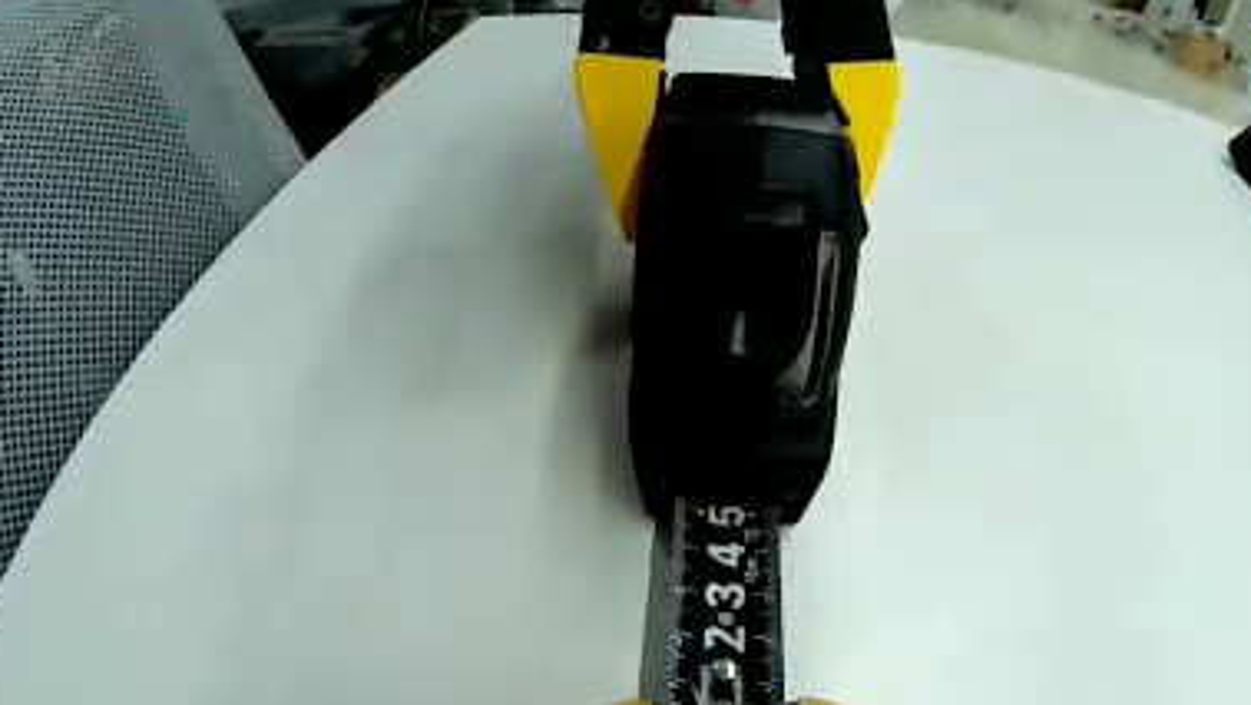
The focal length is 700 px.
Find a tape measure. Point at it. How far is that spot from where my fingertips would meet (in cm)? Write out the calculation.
Where the fingertips would meet: pixel (748, 679), depth ~ 12.5 cm
Tape measure: pixel (723, 690), depth ~ 12.0 cm
Ahead = object depth - fingertip depth = 12.0 - 12.5 = -0.5 cm
Right of the fingertips ~ -0.5 cm
Down from the fingertips ~ 0.0 cm
Straight-line distance = sqrt(ahead**2 + right**2 + down**2) = sqrt((-0.5)**2 + (-0.5)**2 + 0.0**2) = 0.7 cm
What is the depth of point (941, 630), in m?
0.15
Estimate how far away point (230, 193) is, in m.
0.26
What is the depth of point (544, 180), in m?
0.28
